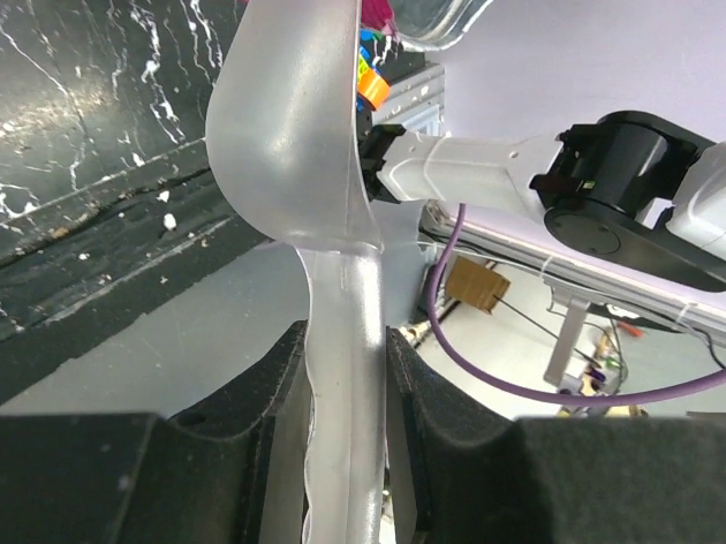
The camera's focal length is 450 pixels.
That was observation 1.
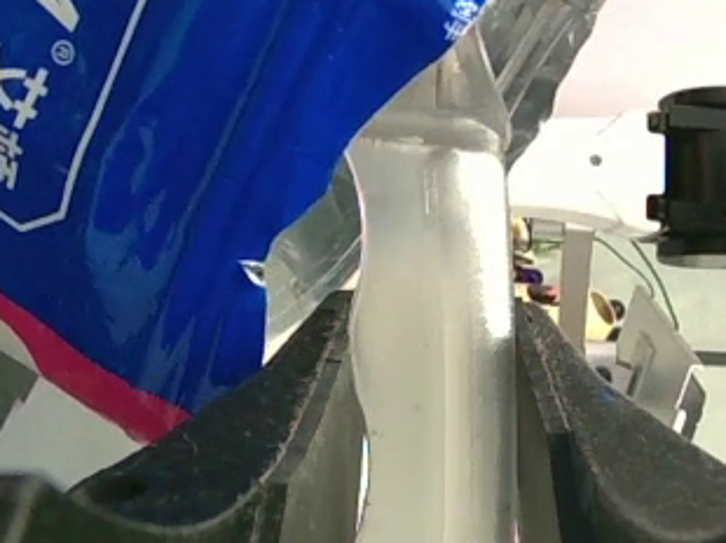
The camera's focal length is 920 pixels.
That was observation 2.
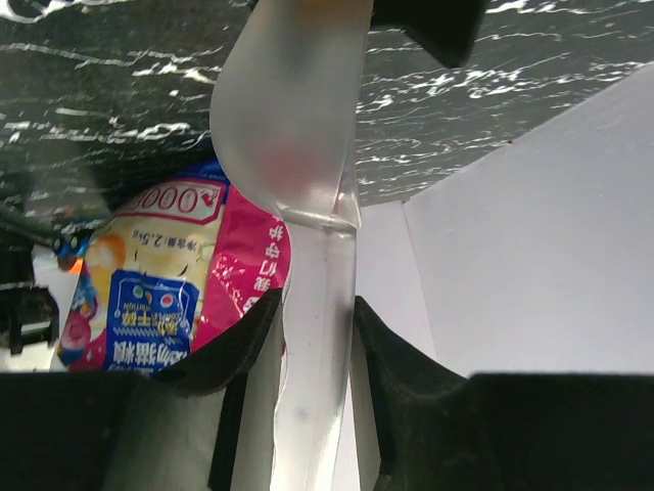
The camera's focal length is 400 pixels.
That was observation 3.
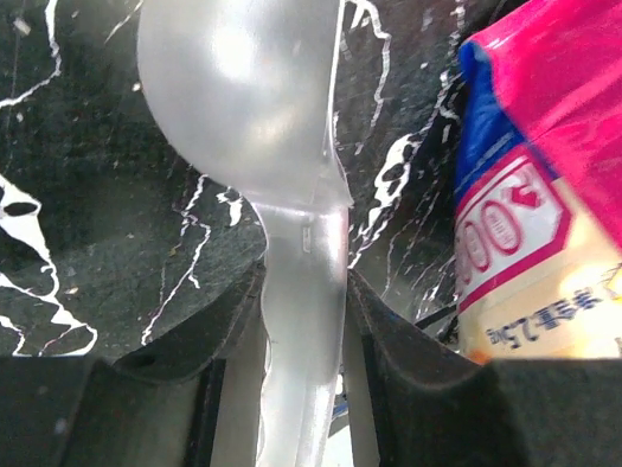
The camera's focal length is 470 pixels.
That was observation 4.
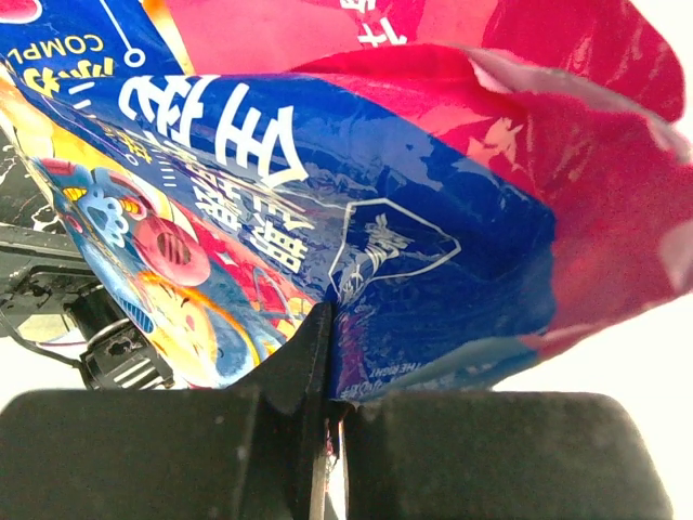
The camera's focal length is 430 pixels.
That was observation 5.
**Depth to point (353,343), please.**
9.8 centimeters

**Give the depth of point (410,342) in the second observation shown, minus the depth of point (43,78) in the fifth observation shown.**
-2.2 centimeters

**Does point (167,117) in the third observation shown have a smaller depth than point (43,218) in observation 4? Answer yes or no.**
no

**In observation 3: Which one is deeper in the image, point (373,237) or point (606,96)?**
point (373,237)

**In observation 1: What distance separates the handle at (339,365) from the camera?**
12.6 centimeters

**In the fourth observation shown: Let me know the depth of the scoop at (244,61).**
12.2 centimeters

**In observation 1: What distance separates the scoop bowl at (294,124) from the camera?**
12.5 centimeters

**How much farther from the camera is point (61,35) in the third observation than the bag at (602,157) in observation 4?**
3.3 centimeters

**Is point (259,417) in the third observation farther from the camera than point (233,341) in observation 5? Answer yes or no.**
no

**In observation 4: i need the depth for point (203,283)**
18.7 centimeters

